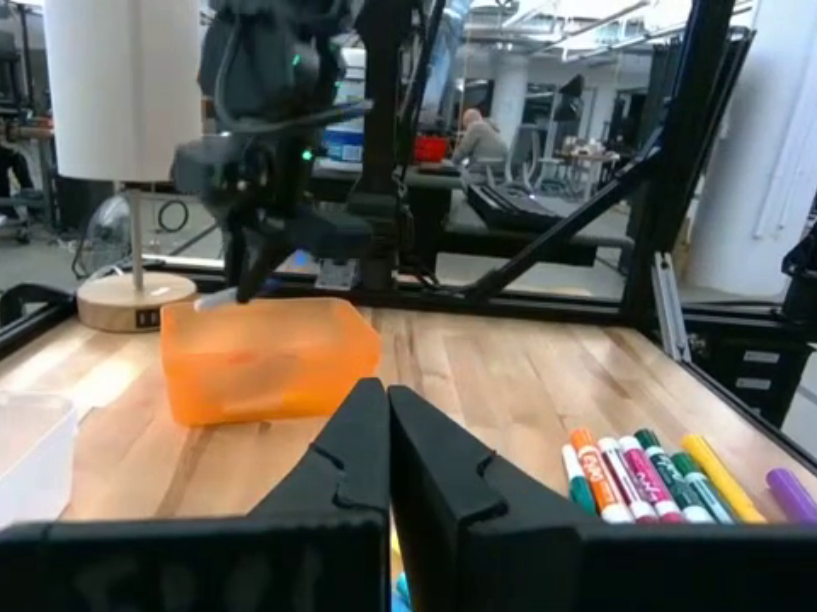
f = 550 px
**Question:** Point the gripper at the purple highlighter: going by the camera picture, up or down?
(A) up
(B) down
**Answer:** B

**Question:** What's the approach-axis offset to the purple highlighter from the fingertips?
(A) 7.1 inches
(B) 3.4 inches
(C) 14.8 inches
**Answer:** A

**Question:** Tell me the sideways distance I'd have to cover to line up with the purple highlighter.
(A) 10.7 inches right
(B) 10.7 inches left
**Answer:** A

